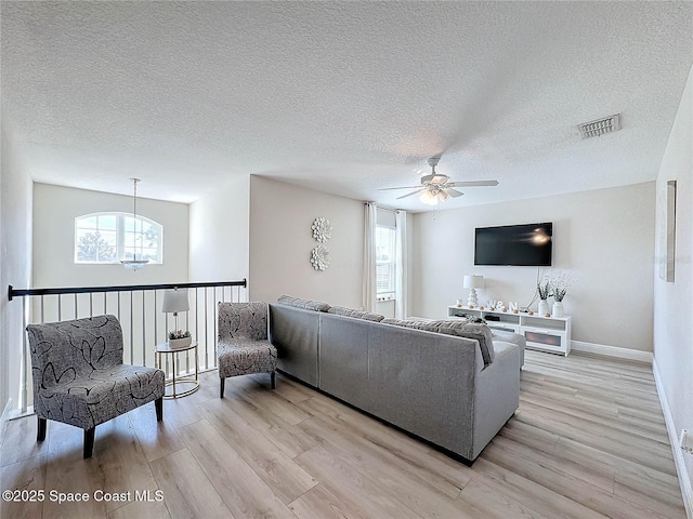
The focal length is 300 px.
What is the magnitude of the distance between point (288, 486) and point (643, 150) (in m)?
4.35

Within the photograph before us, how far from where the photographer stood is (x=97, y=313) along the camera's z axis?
4.73m

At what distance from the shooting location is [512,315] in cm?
504

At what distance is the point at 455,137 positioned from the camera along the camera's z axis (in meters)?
2.75

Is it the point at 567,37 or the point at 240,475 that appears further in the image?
the point at 240,475

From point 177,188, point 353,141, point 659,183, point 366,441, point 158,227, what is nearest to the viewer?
point 366,441

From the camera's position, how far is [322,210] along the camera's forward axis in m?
4.93

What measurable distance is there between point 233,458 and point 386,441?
110cm

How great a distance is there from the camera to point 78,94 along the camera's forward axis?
81.6 inches

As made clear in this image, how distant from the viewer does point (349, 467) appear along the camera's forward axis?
6.47 feet

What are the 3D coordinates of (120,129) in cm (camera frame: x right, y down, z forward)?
(-197, -114, 260)

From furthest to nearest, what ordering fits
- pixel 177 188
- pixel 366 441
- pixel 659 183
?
pixel 177 188 → pixel 659 183 → pixel 366 441

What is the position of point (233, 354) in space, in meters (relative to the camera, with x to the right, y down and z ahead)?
(-1.14, 0.96, 3.01)

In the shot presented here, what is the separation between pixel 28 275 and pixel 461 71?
18.2ft

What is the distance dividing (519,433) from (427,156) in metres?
2.71

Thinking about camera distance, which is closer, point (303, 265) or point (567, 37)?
point (567, 37)

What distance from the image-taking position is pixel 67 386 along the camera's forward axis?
7.04ft

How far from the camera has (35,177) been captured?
406cm

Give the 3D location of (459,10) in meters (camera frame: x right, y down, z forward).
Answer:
(0.53, -1.16, 1.39)

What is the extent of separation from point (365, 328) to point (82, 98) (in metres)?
2.76

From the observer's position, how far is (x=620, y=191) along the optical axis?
4352 millimetres

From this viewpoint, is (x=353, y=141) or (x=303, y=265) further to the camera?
(x=303, y=265)

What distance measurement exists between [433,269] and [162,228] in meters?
5.49
